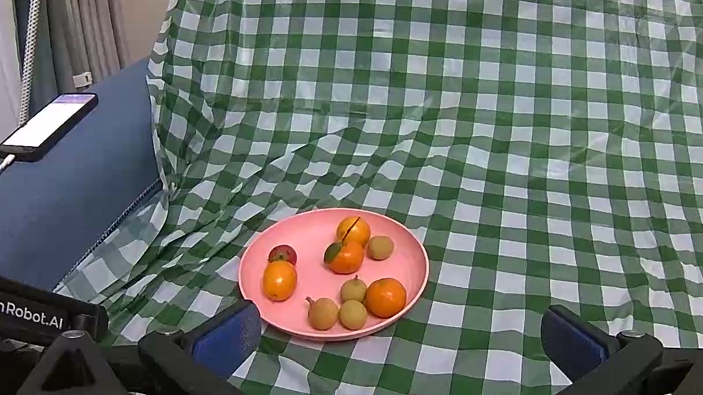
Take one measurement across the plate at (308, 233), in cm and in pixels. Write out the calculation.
Physical size ≈ 19.7 cm
Edge pixels: (238, 278), (428, 270)
Apparent size = √((428 - 238)² + (278 - 270)²) = 190 px
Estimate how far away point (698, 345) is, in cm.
35.2
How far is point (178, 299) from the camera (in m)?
0.408
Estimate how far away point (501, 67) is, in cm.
68.7
